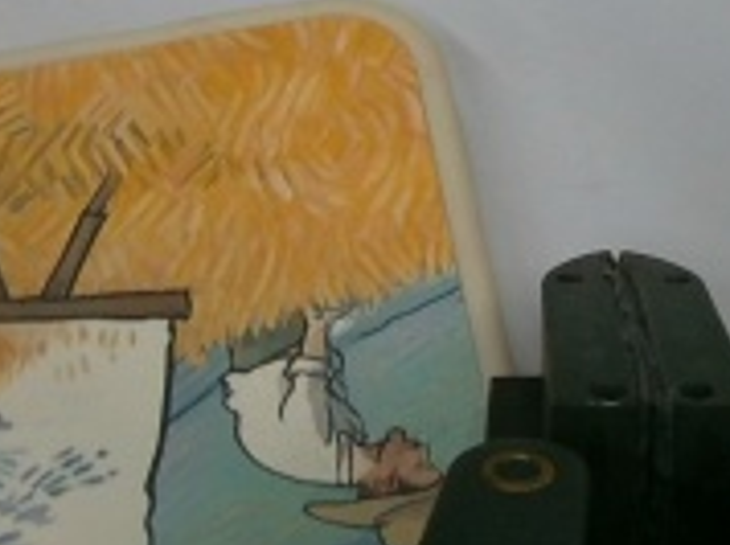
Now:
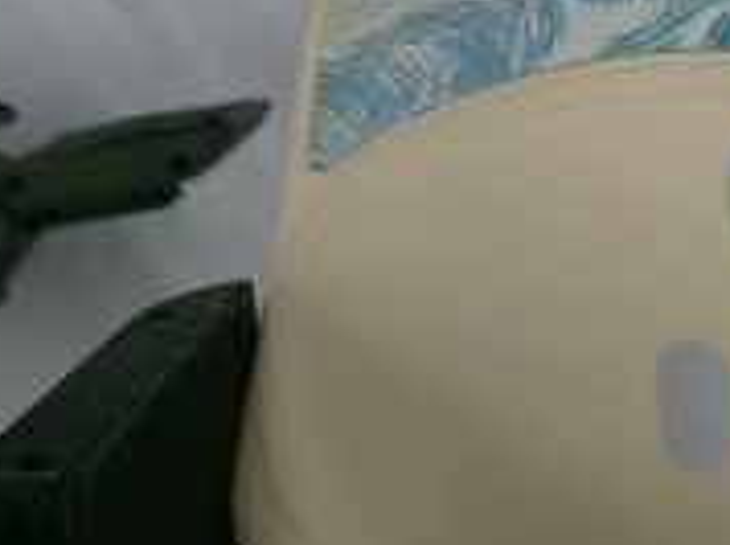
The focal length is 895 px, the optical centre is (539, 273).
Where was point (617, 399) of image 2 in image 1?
out of view
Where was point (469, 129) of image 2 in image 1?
out of view
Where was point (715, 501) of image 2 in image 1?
out of view
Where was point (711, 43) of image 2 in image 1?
out of view
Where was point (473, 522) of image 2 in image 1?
out of view
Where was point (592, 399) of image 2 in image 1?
out of view
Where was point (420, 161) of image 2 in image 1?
out of view
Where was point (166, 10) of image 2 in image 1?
out of view
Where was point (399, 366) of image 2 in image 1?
out of view
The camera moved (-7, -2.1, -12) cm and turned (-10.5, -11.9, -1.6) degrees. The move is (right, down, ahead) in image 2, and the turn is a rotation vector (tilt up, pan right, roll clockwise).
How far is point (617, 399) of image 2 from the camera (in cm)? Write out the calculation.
Same point in image 1: out of view, so can't triangulate
Estimated depth ≈ 8.0 cm
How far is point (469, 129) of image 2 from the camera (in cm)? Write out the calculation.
Same point in image 1: out of view, so can't triangulate
Estimated depth ≈ 9.0 cm
